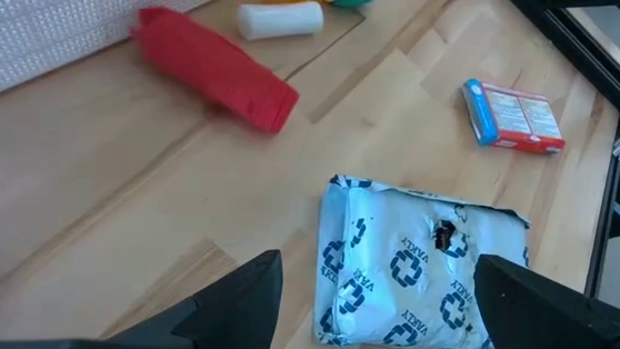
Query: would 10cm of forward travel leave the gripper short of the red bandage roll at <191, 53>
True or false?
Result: true
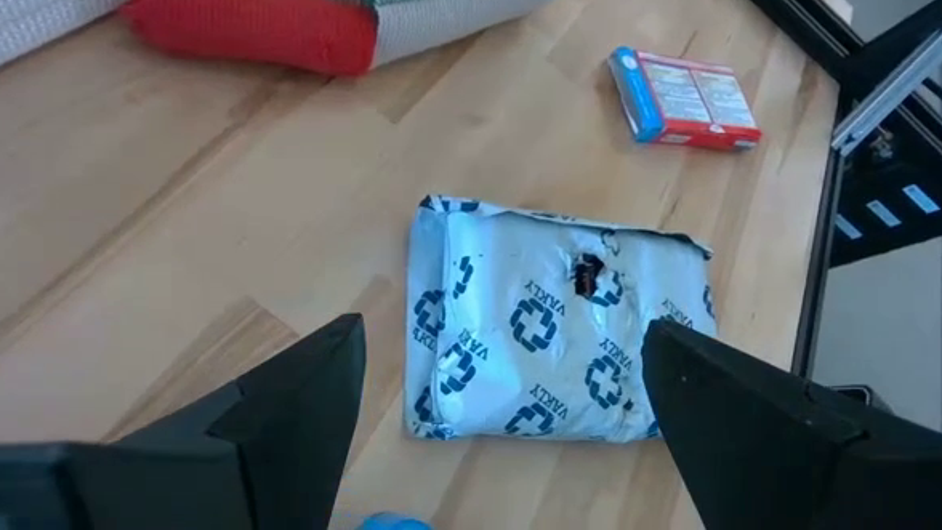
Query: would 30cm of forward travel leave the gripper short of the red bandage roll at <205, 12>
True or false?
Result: false
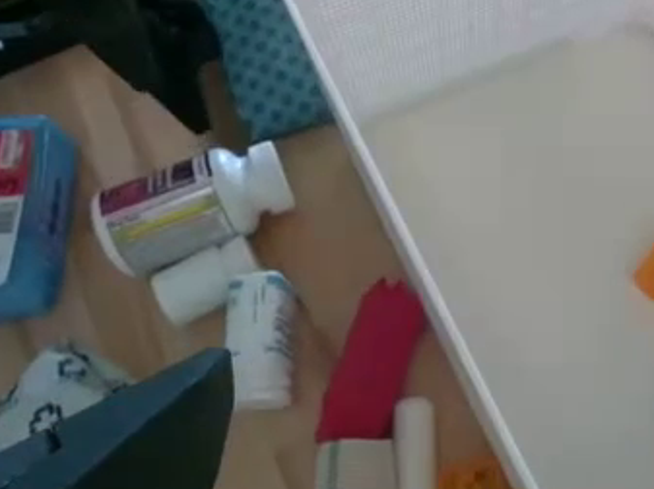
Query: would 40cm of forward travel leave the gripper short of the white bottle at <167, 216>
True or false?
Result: false
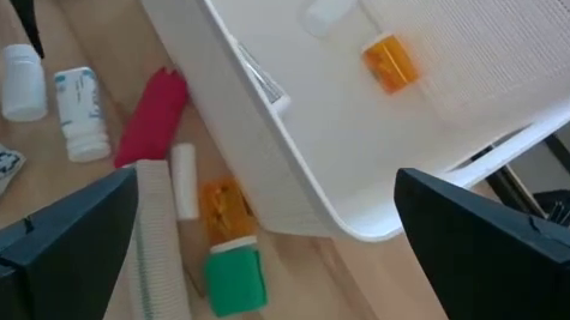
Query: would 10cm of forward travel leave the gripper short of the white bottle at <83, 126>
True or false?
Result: true
